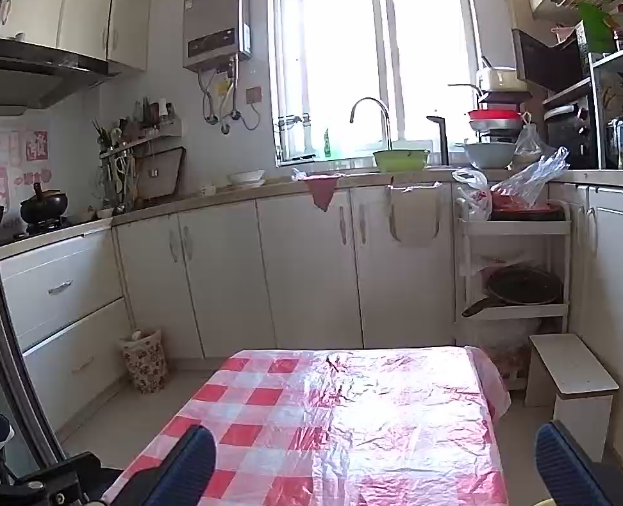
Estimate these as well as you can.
**Say which is nearer to the lens: the surface at (139, 80) or the surface at (445, 435). Return JSON.**
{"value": "surface at (445, 435)"}

**Say which is nearer to the lens: the surface at (454, 416) or the surface at (312, 148). Return JSON.**
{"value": "surface at (454, 416)"}

**Compared with the surface at (325, 492), is the surface at (468, 129) closer to the camera? Return JSON.**
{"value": false}

**How far off is the surface at (315, 170) from whoever took this picture? [feet] Return JSON.**
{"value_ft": 6.7}

**Report the point-to-point distance between the surface at (454, 416) and the surface at (312, 148). [feet] Return JSON.**
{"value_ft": 5.8}

**distance the surface at (315, 170) and the surface at (445, 435)
[feet] Return JSON.**
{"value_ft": 5.6}

